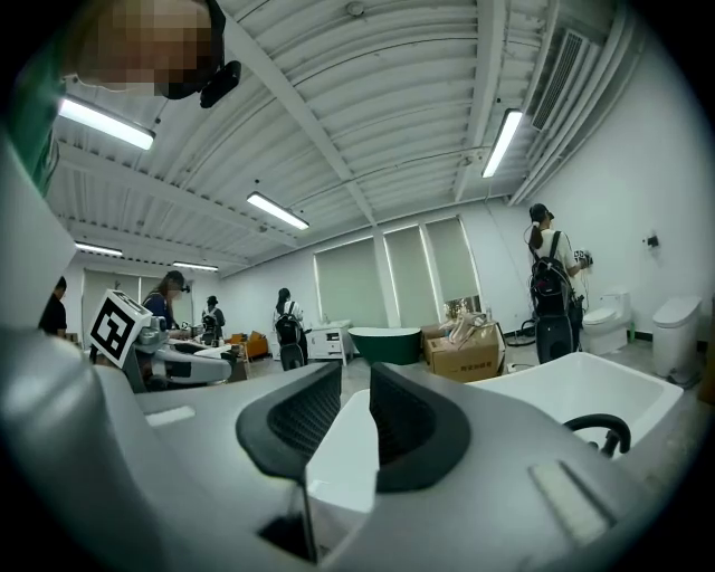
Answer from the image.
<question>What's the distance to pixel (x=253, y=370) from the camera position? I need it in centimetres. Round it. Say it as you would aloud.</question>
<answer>three hundred three centimetres</answer>
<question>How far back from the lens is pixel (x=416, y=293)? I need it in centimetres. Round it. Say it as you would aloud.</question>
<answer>three hundred twenty-eight centimetres</answer>
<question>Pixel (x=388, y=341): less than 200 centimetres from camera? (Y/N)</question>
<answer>N</answer>
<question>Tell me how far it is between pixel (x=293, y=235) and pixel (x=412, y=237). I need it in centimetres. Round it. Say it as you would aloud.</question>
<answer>two hundred sixty-four centimetres</answer>
